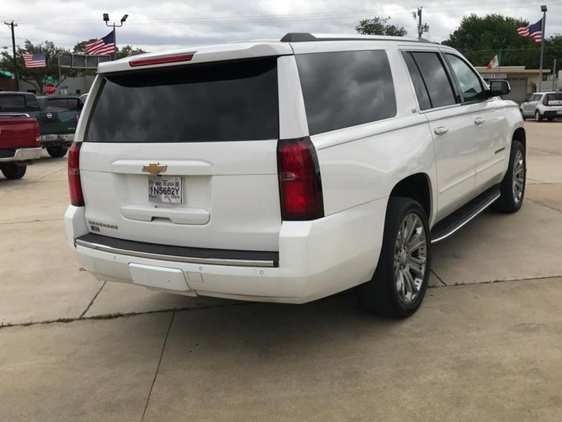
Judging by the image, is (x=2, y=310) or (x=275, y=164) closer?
(x=275, y=164)

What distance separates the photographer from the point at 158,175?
3358 millimetres

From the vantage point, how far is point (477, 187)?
5.41 meters

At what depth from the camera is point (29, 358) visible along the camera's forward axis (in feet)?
12.3

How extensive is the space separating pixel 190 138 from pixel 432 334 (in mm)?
2025

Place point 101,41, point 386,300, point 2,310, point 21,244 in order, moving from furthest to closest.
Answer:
point 101,41, point 21,244, point 2,310, point 386,300

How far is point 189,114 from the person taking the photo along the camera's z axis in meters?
3.29

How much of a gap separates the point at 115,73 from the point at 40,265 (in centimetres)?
280

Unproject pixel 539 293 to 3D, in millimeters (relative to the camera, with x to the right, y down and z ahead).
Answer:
(1978, 632, 4387)

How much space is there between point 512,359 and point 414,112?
1.82m

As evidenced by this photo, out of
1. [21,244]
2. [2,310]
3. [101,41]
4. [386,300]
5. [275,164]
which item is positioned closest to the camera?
[275,164]

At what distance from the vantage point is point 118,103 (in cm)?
366

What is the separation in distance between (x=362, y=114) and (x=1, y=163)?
9119 millimetres

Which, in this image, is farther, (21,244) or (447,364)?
(21,244)

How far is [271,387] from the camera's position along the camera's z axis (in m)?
3.26

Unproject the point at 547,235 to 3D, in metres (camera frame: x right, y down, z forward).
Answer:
(2.77, 0.25, 5.91)

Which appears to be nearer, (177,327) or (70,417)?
(70,417)

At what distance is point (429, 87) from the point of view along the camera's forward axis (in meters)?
4.61

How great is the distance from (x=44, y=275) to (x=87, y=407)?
8.41 feet

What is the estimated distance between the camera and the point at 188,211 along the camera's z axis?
129 inches

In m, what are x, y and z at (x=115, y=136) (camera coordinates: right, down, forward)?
(-1.05, -0.47, 3.60)

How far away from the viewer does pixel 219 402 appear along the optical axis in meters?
3.13

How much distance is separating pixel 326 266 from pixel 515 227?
3879 millimetres
